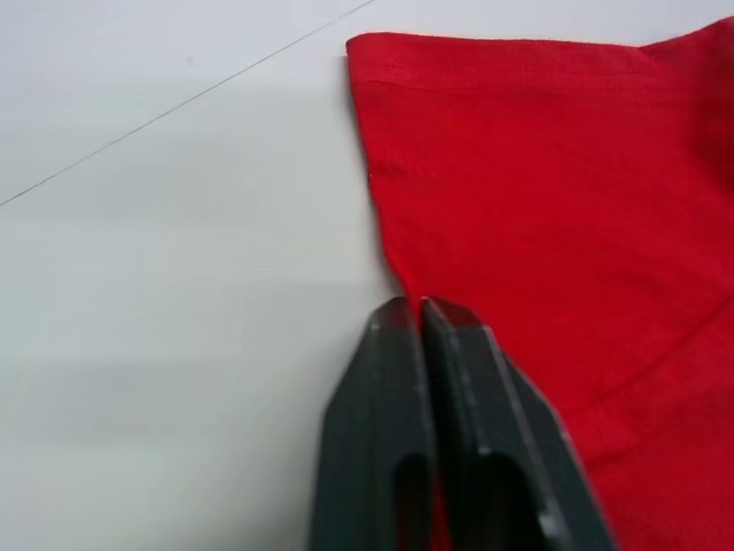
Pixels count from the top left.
**camera to the surface at x=345, y=278 distance pls
Give it in inches.**
The depth is 4.4 inches.

**Checking: how far is the surface at x=678, y=487 from the surface at x=695, y=158 (inches)?**
Around 3.6 inches.

**More than 10 inches between the camera and the surface at x=695, y=158? Answer yes or no.**
no

